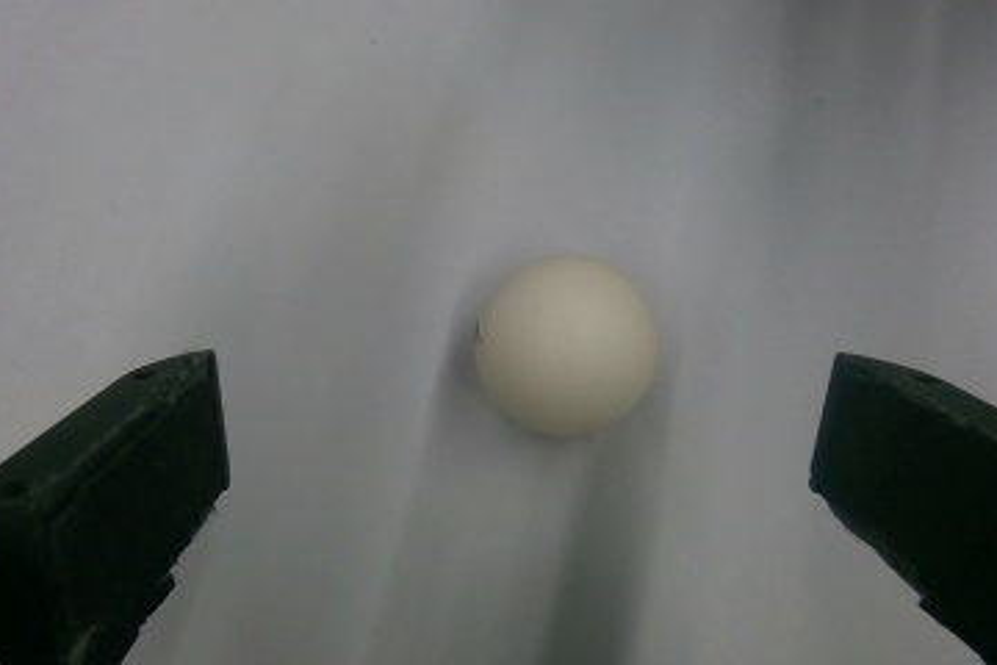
Query: the white ball, width
Measure in cm. Answer in JSON.
Result: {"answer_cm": 3.9}
Query: The white ball — depth? Measure in cm. Answer in JSON.
Result: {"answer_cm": 12.1}
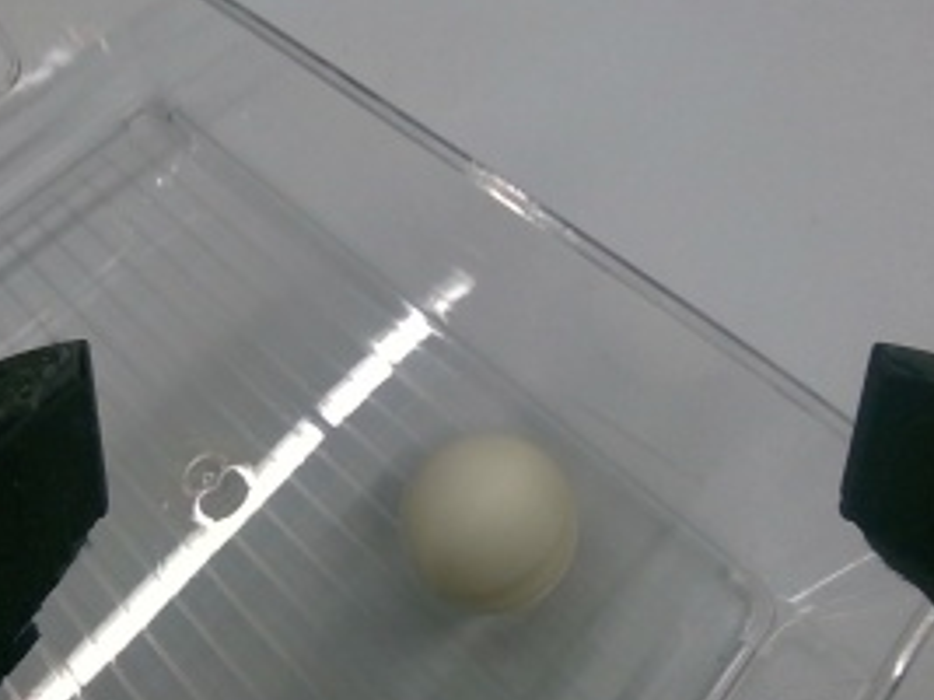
Query: the small white ball, width
Measure in cm. Answer in JSON.
Result: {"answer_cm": 4.4}
Query: The small white ball — depth? Measure in cm. Answer in JSON.
Result: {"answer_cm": 18.6}
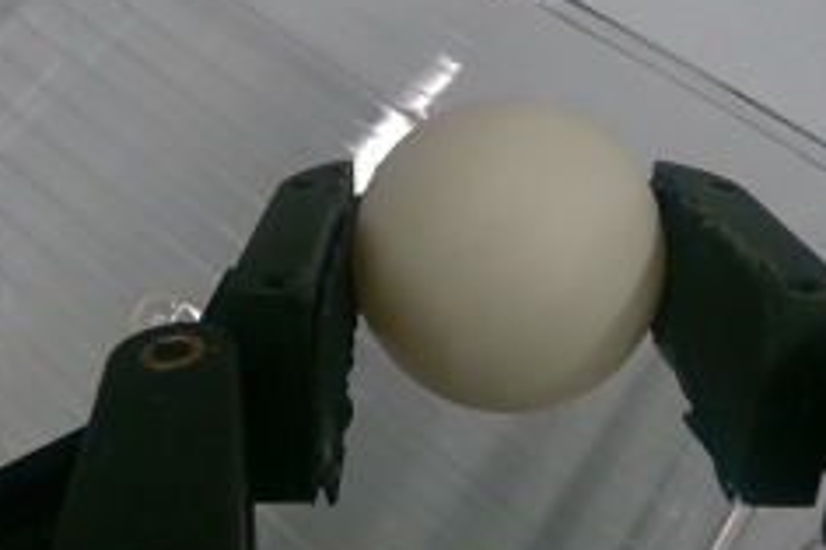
Query: The white ball — depth? Measure in cm. Answer in JSON.
Result: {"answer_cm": 8.4}
